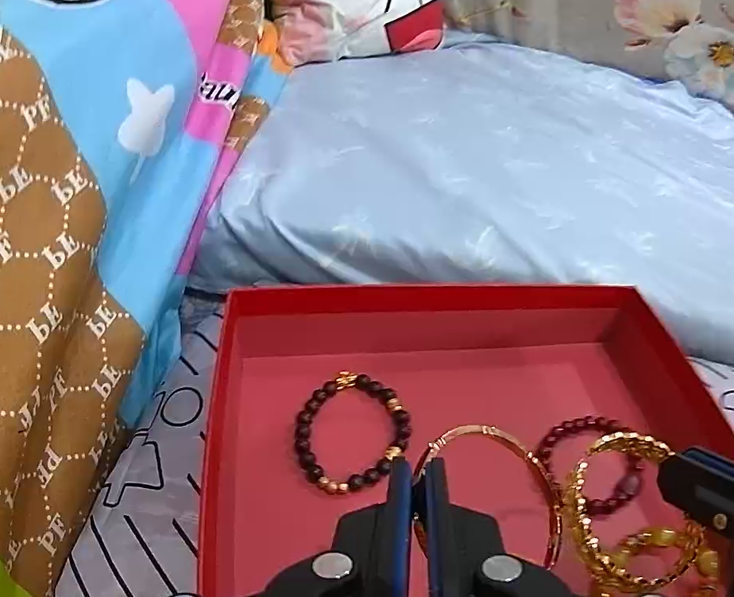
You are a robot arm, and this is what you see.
Input: Depth reading at the spot at 358,261 (meters)? Roughly is fine.
Output: ~0.32 metres
Input: What is the distance between the camera and the spot at 90,552 (meters)? Roughly is fine.
Output: ~0.17 metres
Input: Tell me if the spot at 93,377 is farther away than the spot at 194,554.
Output: Yes
Input: For this image, determine the depth of the spot at 511,292. (Unit: meters) Roughly is fine.
Output: ~0.26 metres
Input: Estimate the camera's range to the spot at 174,592. (Unit: meters) Roughly is fine.
Output: ~0.16 metres
Input: What's the spatial distance between the spot at 90,552 and the spot at 358,261 (meters)? Roughly is fine.
Output: ~0.23 metres
